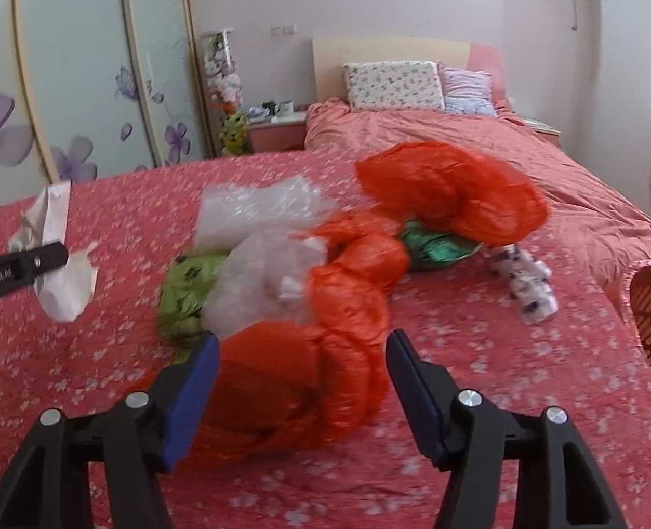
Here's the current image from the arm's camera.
The real-world distance between the crumpled orange plastic bag @ 306,387 and the small white patterned packet @ 527,283 is approximately 19.1 centimetres.
Between the green bag @ 187,288 and the point at 555,114, the distance is 325.6 centimetres.
The depth of the green bag @ 187,288 is 21.3 centimetres.
The camera is separated from the big orange bag @ 452,195 by 23.5 centimetres.
The camera is separated from the point at 165,39 by 145.4 centimetres.
From the dark green wrapper @ 436,247 to the paper @ 62,283 it is 26.8 centimetres.
